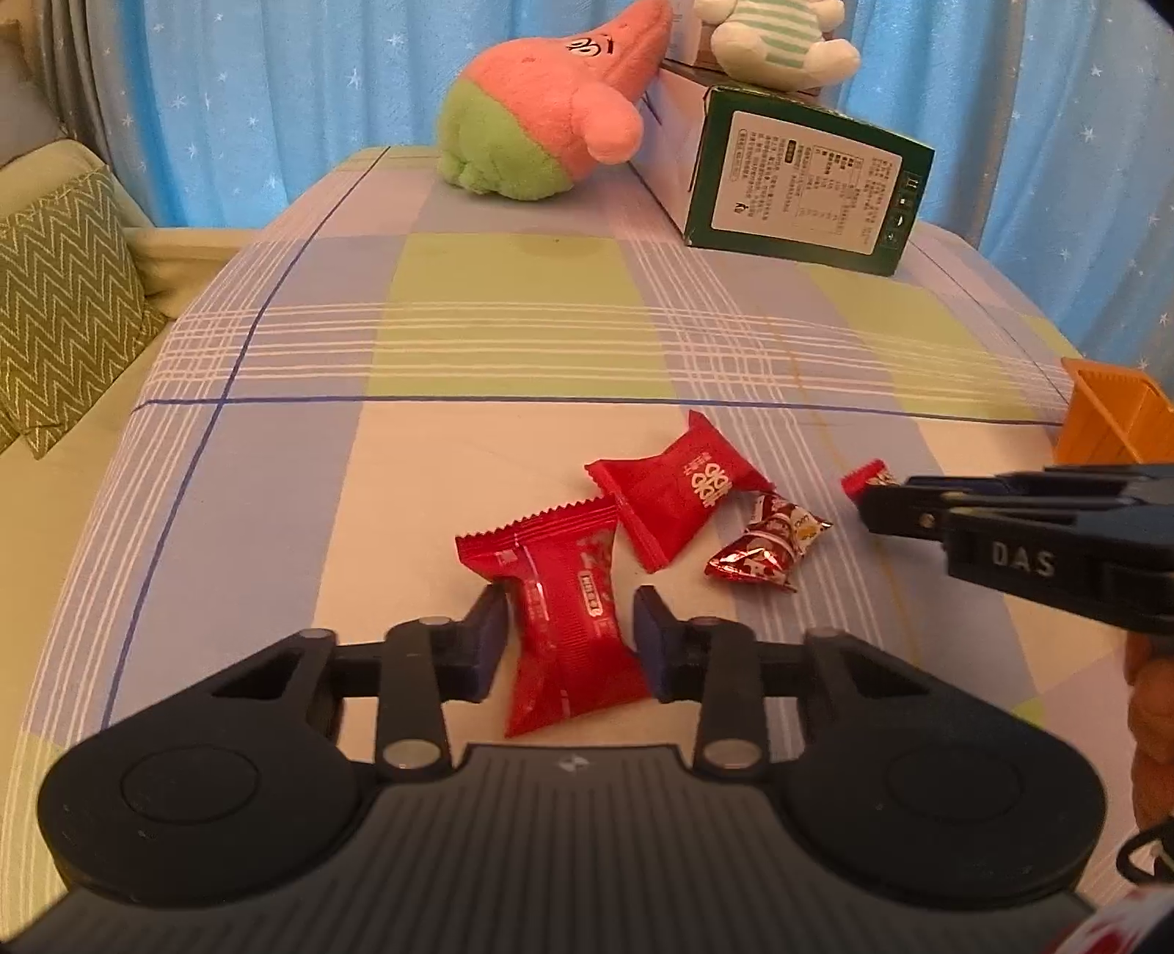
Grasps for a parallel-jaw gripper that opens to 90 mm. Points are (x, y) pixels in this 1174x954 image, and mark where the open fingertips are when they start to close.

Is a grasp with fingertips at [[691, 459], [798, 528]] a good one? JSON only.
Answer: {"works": false, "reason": "too_narrow"}

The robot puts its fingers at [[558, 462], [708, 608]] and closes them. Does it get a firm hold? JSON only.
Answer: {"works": false, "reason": "slips"}

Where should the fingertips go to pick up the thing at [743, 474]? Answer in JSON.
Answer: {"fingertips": [[662, 431], [823, 563]]}

